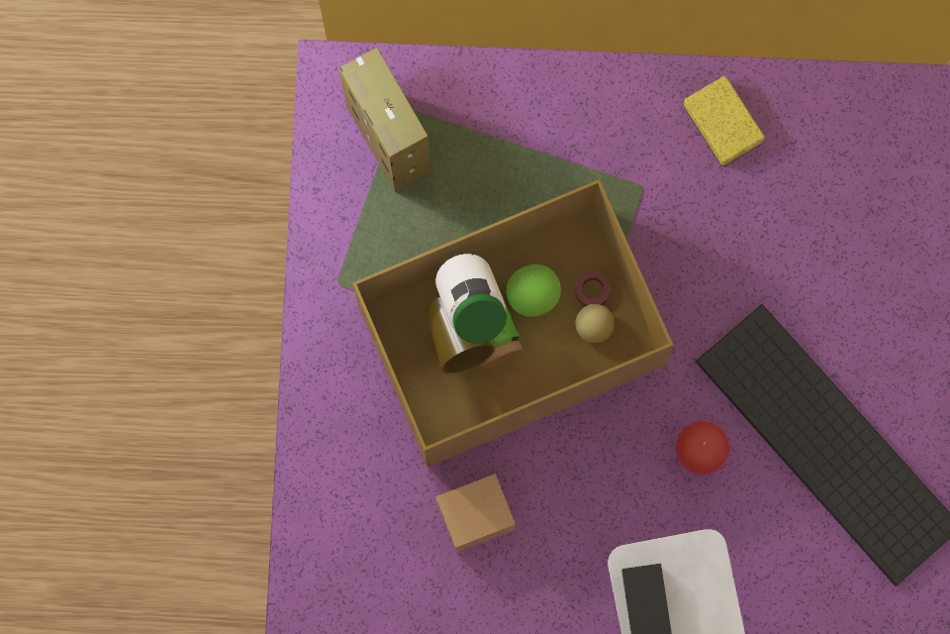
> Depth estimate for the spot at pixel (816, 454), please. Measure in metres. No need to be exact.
4.2
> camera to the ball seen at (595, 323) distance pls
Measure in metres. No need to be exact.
4.2
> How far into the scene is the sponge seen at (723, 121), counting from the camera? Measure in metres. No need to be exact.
4.3
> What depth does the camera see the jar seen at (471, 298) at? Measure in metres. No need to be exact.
4.0
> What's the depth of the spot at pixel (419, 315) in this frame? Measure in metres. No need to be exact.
4.3
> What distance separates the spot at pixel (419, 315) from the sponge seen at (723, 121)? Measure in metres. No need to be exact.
0.5
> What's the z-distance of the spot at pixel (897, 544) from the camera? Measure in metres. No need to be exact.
4.2
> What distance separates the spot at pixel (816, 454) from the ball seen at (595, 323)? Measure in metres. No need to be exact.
0.4
